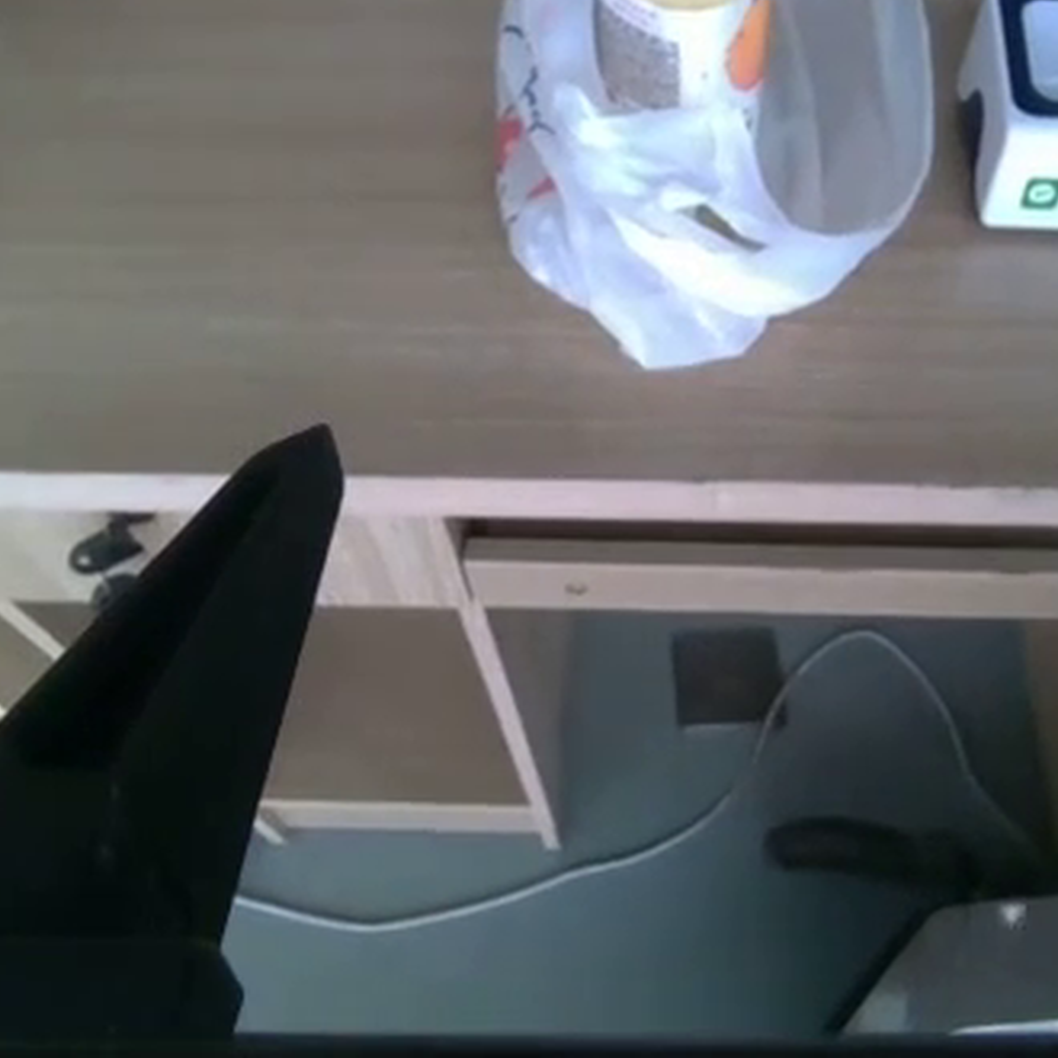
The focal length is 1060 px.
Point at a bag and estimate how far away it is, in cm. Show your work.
Pixel: (809, 181)
Opposite edges: (501, 136), (931, 136)
Size in the image = 931 − 501 = 430 px
True size ≈ 20.5 cm
Depth = focal length × true size ÷ size in the image = 1060 × 20.5 ÷ 430 = 50.5 cm
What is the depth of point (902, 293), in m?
0.497
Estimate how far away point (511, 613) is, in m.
0.710
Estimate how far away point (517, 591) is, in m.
0.562
